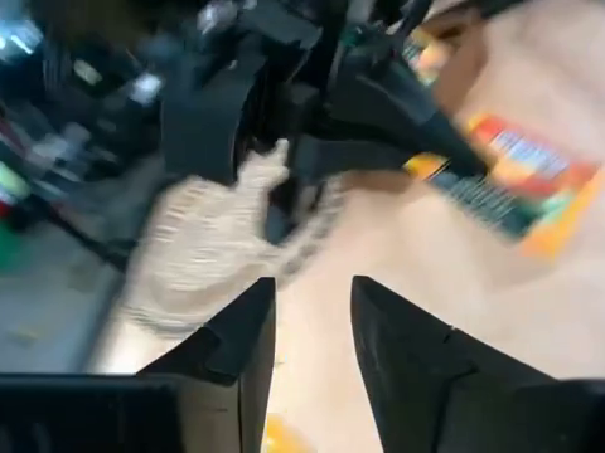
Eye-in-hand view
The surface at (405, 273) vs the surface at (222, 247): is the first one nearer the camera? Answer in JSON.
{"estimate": true}
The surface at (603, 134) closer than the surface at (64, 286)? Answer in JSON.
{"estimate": true}
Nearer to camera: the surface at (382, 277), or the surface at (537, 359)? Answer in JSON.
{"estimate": "surface at (537, 359)"}
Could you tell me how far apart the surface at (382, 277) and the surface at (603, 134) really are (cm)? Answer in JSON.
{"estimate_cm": 22.2}
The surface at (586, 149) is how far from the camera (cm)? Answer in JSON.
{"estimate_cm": 36.5}
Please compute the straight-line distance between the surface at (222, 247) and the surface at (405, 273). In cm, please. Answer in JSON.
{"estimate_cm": 27.3}
